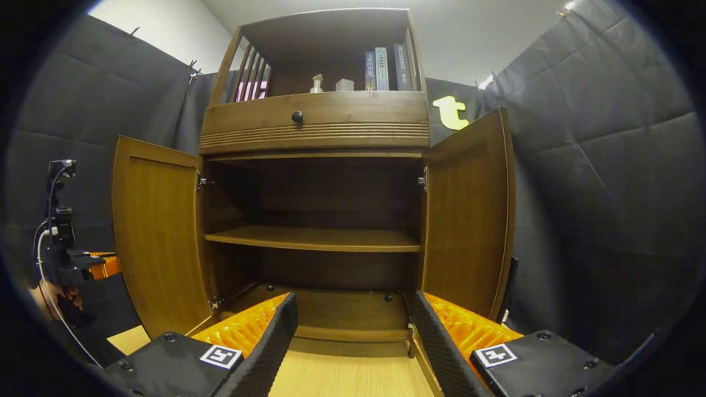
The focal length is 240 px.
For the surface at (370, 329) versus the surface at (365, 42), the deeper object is the surface at (365, 42).
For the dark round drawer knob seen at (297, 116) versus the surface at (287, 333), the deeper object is the dark round drawer knob seen at (297, 116).
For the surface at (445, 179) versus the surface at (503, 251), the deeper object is the surface at (445, 179).
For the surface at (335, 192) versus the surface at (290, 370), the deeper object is the surface at (335, 192).
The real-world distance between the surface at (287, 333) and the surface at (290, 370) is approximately 512 mm.
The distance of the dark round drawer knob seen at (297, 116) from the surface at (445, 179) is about 332 mm.
